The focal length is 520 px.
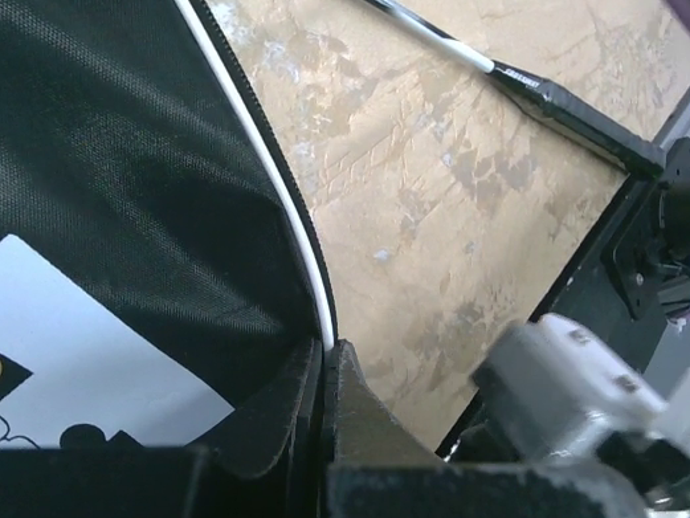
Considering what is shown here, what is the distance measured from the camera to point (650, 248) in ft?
1.342

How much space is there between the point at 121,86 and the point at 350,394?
0.382 ft

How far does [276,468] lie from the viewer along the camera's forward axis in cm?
6.3

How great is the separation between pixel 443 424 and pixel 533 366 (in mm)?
156

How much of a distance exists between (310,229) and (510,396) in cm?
7.5

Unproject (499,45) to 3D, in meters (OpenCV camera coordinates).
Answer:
(0.100, -0.138, 0.332)

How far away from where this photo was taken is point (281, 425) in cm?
8.4

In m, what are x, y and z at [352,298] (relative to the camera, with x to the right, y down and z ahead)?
(0.004, 0.019, 0.252)

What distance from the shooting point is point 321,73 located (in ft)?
0.807

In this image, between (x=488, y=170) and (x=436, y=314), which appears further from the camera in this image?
(x=488, y=170)

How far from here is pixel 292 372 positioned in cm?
11.2

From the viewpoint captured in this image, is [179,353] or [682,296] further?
[682,296]

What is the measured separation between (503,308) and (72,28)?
10.49 inches

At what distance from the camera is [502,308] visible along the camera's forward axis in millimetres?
321

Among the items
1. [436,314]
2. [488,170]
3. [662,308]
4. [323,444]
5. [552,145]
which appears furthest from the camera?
[662,308]

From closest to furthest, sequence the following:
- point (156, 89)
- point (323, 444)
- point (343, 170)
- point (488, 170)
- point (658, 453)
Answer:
1. point (323, 444)
2. point (658, 453)
3. point (156, 89)
4. point (343, 170)
5. point (488, 170)

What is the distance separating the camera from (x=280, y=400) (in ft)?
0.318

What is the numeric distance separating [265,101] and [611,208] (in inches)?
12.21

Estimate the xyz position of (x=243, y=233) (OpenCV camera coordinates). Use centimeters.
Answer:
(-3.1, -0.8, 15.7)

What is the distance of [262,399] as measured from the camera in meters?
0.097

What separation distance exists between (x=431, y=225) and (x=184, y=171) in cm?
16.0

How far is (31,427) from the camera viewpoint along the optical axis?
16.3cm

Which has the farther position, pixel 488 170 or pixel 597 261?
pixel 597 261
